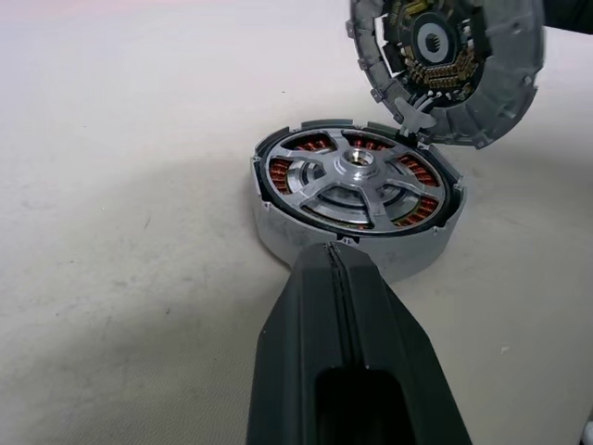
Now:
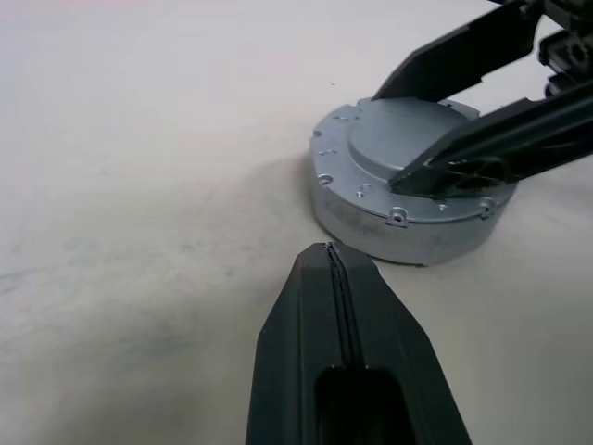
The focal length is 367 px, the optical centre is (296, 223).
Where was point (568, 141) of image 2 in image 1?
moved
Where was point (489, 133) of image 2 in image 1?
moved
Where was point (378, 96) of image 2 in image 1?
moved
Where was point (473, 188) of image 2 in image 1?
moved
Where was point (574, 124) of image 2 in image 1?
moved
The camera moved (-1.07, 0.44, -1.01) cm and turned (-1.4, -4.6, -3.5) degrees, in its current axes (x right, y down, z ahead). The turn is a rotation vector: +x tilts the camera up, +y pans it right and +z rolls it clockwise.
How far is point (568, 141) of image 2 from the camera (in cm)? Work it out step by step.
Match in image 1: it moved, so can't triangulate
Estimated depth ≈ 11.1 cm
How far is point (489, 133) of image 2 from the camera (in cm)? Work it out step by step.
Match in image 1: it moved, so can't triangulate
Estimated depth ≈ 11.6 cm
